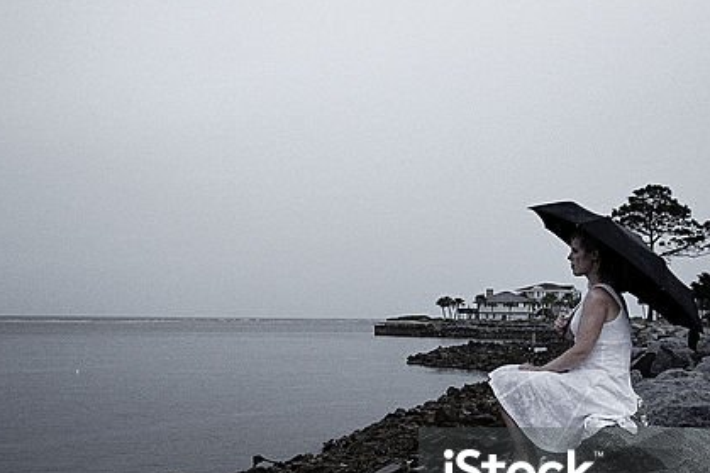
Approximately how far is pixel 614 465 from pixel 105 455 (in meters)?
17.8

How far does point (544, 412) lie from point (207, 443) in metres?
19.1

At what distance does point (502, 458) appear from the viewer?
21.0 feet

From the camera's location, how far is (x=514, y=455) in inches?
244

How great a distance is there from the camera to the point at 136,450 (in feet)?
71.3

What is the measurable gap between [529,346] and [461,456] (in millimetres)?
61795

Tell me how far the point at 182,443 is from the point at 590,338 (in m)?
19.3

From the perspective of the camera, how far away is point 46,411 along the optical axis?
29.3 metres

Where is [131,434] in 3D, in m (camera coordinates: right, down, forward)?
(-7.09, 6.30, 24.43)

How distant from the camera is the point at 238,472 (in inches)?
748

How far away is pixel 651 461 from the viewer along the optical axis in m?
5.73

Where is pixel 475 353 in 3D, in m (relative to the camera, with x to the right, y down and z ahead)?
(9.15, 9.46, 64.97)

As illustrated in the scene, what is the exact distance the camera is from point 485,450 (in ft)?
22.0

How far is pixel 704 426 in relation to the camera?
7793 mm

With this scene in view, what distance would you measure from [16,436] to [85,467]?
545cm

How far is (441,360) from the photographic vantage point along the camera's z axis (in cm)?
6276

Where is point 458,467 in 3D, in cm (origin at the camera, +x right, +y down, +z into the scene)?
(82, 191, 667)
